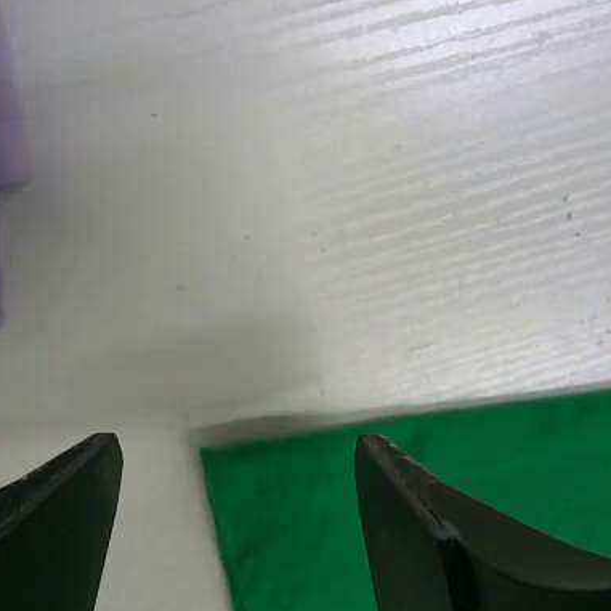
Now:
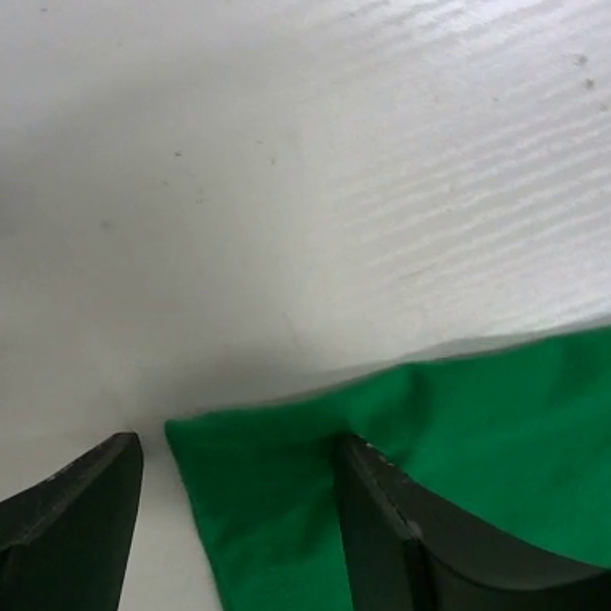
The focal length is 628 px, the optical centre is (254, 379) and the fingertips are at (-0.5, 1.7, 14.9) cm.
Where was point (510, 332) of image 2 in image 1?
[492, 396]
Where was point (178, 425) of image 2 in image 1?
[208, 451]
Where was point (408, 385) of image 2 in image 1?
[408, 433]
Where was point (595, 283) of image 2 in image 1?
[560, 364]
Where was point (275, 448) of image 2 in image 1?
[293, 475]
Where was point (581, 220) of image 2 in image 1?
[554, 316]
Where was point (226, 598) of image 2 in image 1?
[239, 599]
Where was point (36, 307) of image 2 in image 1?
[106, 351]
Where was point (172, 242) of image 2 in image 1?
[231, 308]
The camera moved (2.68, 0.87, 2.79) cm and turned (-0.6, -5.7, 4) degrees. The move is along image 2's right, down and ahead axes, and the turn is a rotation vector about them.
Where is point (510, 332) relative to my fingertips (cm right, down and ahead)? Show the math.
Same point in image 1: (492, 396)
Lens distortion: small
Corrected for the turn = (492, 396) rotated by (0.6, 5.7, -4) degrees = (567, 370)
Disparity in x = 567 − 510 = 57 px
Pixels from centre = 567 − 254 = 313 px
Depth = (focal length × move right − pixels from centre × move ahead) / disparity = (628 × 2.68 − 313 × 2.79) / 57 = (1683.04 − 873.27) / 57 = 809.77 / 57 = 14.2 cm
Right of the camera = (x − centre x) × depth / focal length = (510 − 254) × 14.2 / 628 = 5.8 cm
Down from the camera = (y − centre y) × depth / focal length = (332 − 379) × 14.2 / 628 = -1.1 cm
Offset = (right, down, depth) − fingertips = (5.8, -1.1, 14.2) − (-0.5, 1.7, 14.9) = (6.3, -2.8, -0.7) cm
If I closed now, would that point be between the fingertips? no
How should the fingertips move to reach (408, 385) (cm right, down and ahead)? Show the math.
Same point in image 1: (408, 433)
Lens distortion: small
Corrected for the turn = (408, 433) rotated by (0.6, 5.7, -4) degrees = (479, 415)
Disparity in x = 479 − 408 = 71 px
Pixels from centre = 479 − 254 = 225 px
Depth = (focal length × move right − pixels from centre × move ahead) / disparity = (628 × 2.68 − 225 × 2.79) / 71 = (1683.04 − 627.75) / 71 = 1055.29 / 71 = 14.9 cm
Right of the camera = (x − centre x) × depth / focal length = (408 − 254) × 14.9 / 628 = 3.7 cm
Down from the camera = (y − centre y) × depth / focal length = (385 − 379) × 14.9 / 628 = 0.1 cm
Offset = (right, down, depth) − fingertips = (3.7, 0.1, 14.9) − (-0.5, 1.7, 14.9) = (4.2, -1.6, 0.0) cm
If I closed now, would that point be between the fingertips? maybe
